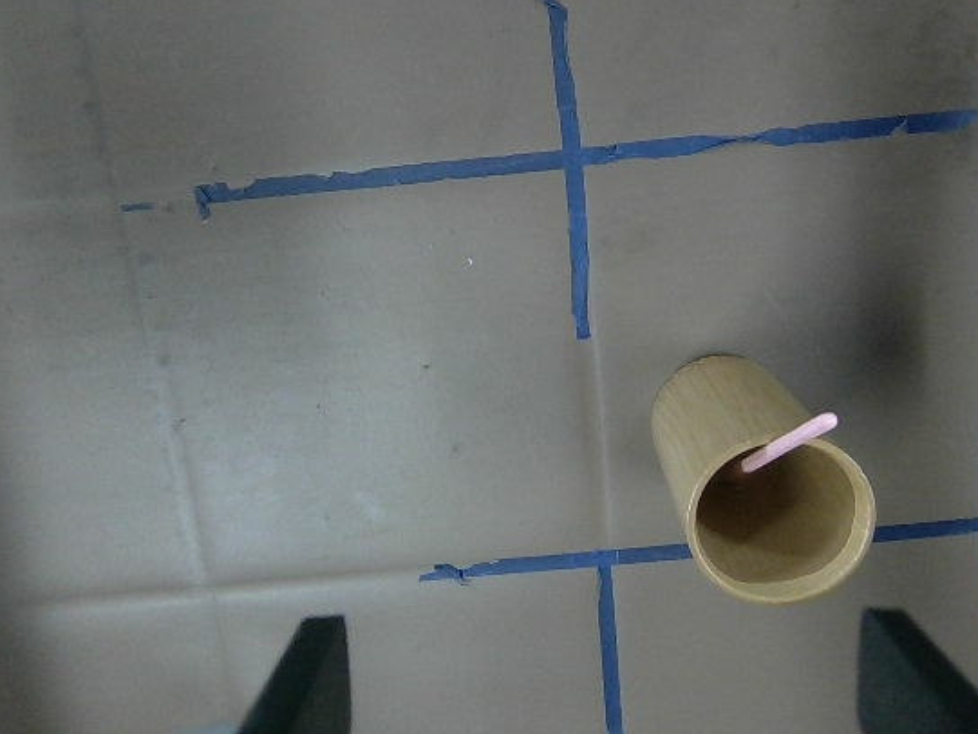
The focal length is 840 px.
Prompt: How far is the cylinder at pixel (767,508) from where the fingertips are? (Unit: inches)
Response: Roughly 12.0 inches.

